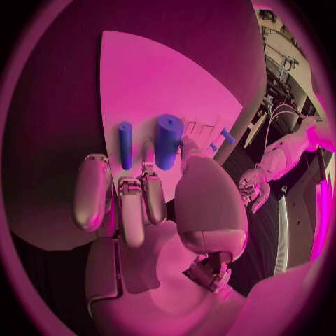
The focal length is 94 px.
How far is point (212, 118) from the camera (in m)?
0.183
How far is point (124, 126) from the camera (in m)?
0.087
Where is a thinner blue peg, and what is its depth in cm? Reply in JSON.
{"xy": [126, 143], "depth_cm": 9.4}
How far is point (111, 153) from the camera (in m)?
0.108
